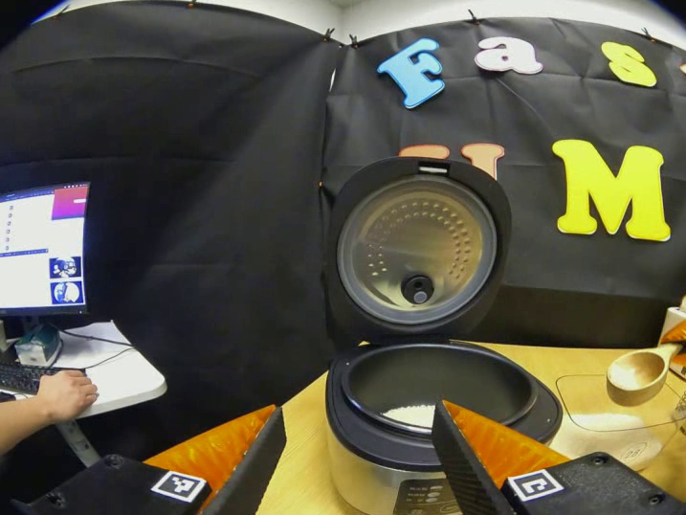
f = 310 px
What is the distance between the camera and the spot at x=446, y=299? about 36.1 cm
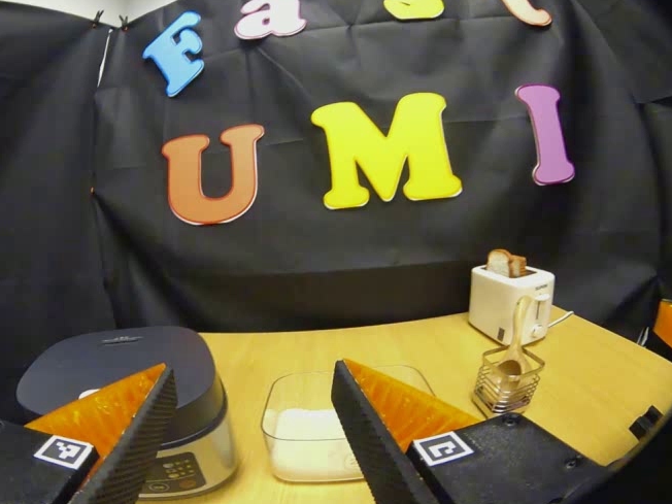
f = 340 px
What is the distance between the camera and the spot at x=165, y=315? about 85.5 cm
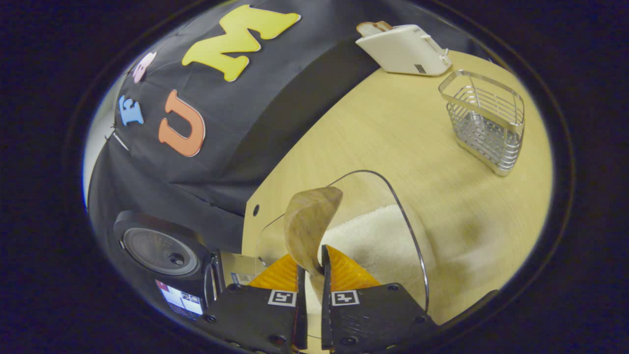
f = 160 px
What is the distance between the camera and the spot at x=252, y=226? about 56.1 cm
